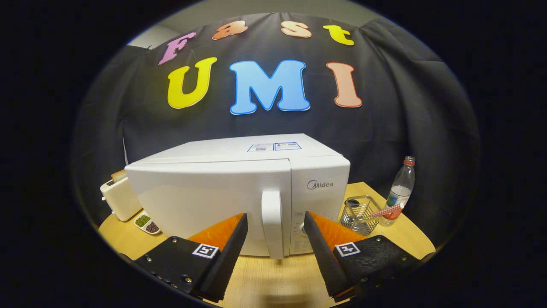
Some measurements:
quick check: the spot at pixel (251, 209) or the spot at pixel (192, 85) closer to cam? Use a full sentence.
Of the spot at pixel (251, 209) and the spot at pixel (192, 85), the lower depth value goes to the spot at pixel (251, 209).
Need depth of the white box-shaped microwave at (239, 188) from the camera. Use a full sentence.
The white box-shaped microwave at (239, 188) lies at roughly 147 millimetres from the camera.
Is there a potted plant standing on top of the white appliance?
No, there is no potted plant on top of it.
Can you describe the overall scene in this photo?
A two-fingered gripper with orange and black fingers reaches toward a white appliance on a light wooden table. A bottle, a metal wire basket and a few other small items sit around it. Behind the table hangs a dark cloth decorated with large colourful letters.
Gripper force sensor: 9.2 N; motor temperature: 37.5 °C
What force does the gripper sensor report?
The gripper force sensor reports 9.2 N.
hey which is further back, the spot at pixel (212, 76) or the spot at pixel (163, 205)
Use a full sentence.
Out of the spot at pixel (212, 76) and the spot at pixel (163, 205), the one further from the camera is the spot at pixel (212, 76).
